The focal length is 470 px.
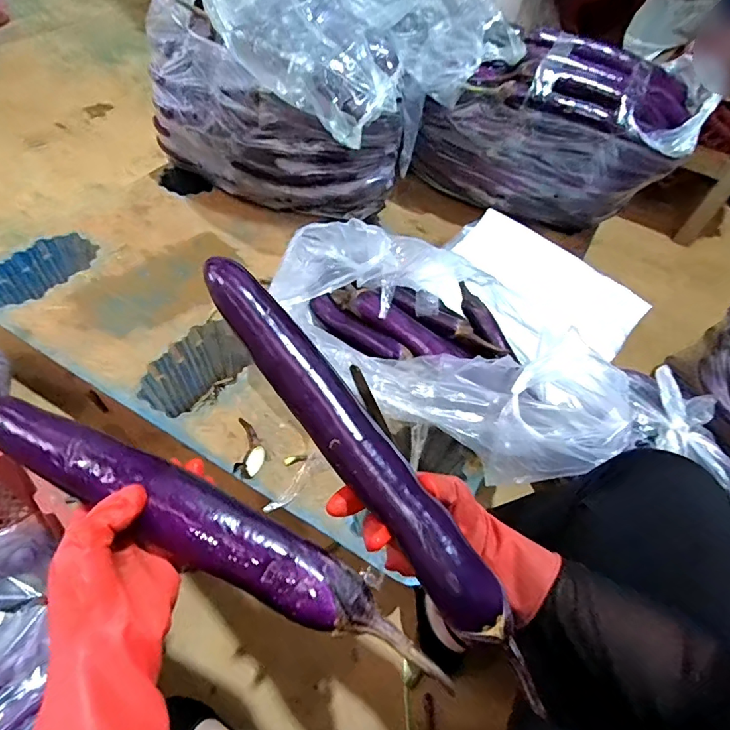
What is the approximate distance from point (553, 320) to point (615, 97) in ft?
1.403

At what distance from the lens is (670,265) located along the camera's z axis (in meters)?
1.410

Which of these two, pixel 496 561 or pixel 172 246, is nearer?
pixel 496 561

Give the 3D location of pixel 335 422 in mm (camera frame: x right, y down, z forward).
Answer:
(-23, 44, 355)

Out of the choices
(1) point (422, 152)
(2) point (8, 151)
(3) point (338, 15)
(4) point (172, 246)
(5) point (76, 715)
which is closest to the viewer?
(5) point (76, 715)

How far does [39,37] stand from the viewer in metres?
1.693

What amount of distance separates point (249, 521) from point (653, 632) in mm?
312

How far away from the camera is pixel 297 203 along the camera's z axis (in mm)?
1014

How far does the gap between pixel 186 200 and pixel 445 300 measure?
624mm

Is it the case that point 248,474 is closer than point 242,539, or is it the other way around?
point 242,539

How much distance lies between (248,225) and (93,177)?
0.602 m

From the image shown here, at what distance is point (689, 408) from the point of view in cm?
79.6

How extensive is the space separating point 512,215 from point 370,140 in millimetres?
361

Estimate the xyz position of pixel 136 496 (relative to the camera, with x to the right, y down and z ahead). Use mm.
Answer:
(-149, 86, 300)

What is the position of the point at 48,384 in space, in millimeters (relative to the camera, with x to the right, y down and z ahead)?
(-618, 39, 897)

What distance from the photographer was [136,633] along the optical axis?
10.62 inches

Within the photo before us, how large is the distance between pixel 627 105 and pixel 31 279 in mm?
1175

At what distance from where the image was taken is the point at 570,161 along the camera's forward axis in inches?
37.93

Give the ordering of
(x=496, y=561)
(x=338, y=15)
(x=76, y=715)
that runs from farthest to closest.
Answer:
(x=338, y=15)
(x=496, y=561)
(x=76, y=715)

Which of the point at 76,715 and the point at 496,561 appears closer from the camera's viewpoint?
the point at 76,715

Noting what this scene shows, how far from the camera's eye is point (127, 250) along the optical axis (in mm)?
937

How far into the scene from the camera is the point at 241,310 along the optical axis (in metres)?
0.368

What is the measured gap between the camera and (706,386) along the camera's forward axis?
3.061ft
